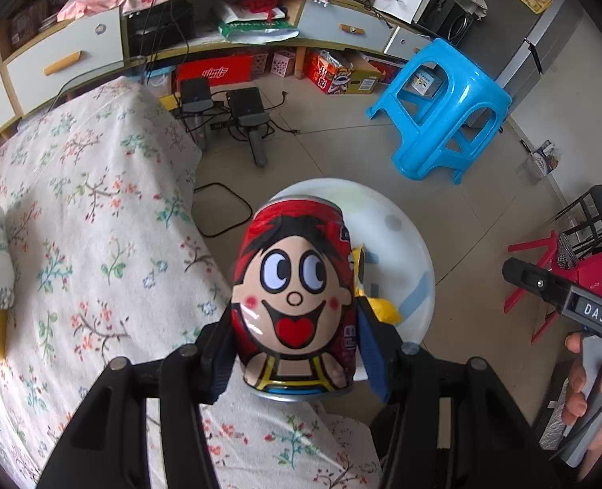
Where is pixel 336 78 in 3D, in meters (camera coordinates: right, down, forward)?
(0.141, -0.654, 0.804)

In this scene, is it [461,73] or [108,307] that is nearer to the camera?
[108,307]

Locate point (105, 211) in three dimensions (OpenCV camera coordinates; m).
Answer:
(-0.163, -0.027, 0.157)

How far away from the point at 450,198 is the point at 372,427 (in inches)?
32.26

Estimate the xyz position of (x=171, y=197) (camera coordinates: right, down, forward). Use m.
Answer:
(-0.110, -0.040, 0.186)

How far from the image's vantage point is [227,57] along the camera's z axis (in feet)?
2.126

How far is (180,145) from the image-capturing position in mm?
360

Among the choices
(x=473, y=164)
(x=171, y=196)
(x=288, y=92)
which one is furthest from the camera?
(x=473, y=164)

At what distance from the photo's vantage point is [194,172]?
0.411 metres

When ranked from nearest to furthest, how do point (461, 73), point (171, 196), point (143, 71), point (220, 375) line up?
1. point (220, 375)
2. point (171, 196)
3. point (143, 71)
4. point (461, 73)

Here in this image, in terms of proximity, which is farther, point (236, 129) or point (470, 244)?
point (470, 244)

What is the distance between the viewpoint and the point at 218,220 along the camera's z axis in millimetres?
535

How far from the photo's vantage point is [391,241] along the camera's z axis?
0.273 meters

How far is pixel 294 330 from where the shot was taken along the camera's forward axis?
0.086 meters

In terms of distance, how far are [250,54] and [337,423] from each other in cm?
105.0

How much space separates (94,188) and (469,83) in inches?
33.94

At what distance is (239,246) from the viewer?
1.718 feet

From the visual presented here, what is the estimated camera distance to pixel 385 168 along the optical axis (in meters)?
0.765

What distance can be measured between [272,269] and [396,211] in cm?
19.8

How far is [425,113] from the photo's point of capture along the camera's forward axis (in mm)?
913

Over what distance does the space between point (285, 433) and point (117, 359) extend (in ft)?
0.407

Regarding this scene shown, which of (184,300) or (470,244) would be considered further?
(470,244)

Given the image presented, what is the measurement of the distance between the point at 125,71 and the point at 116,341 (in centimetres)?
80.9
